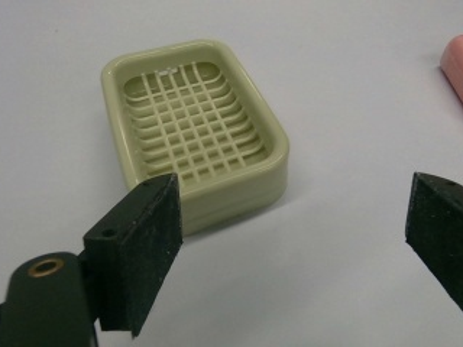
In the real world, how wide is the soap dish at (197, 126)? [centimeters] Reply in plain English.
To grasp the soap dish at (197, 126), the gripper must open about 8.4 cm.

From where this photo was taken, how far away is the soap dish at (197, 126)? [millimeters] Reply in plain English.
In camera coordinates, the soap dish at (197, 126) has a depth of 189 mm.

